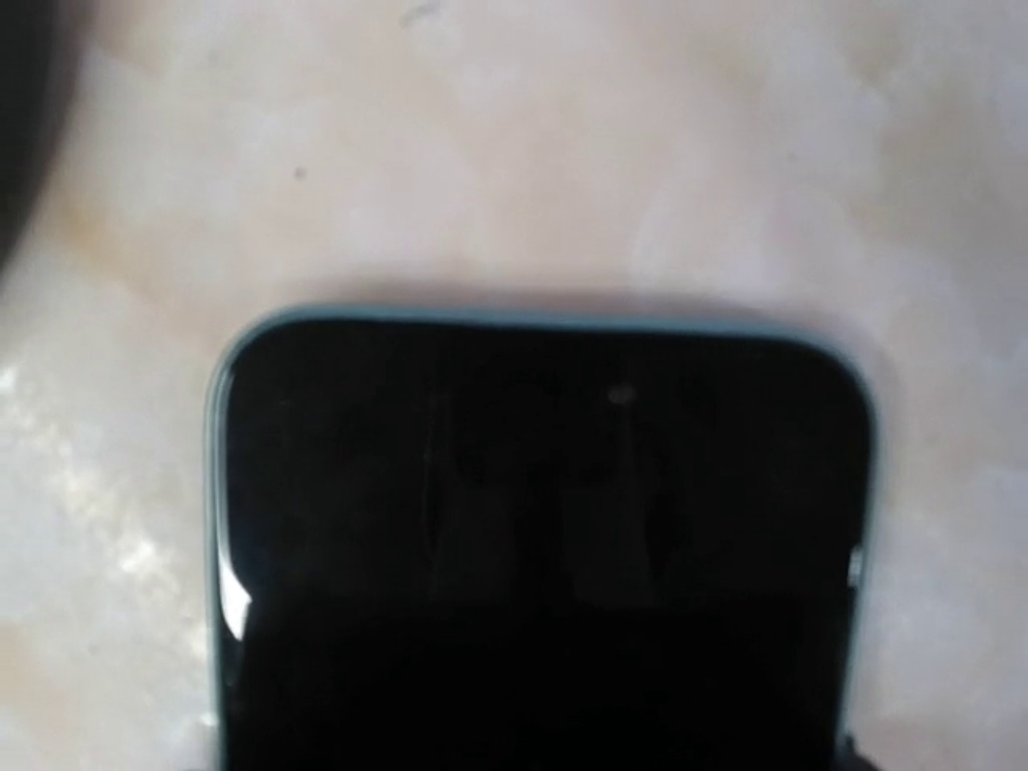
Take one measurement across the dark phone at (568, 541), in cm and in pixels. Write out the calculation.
True size ~ 7.3 cm
Edge pixels: (214, 541), (863, 541)
Size in the image = 863 - 214 = 649 px
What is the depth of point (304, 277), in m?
0.091
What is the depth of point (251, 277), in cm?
9.1
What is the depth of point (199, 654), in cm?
9.4
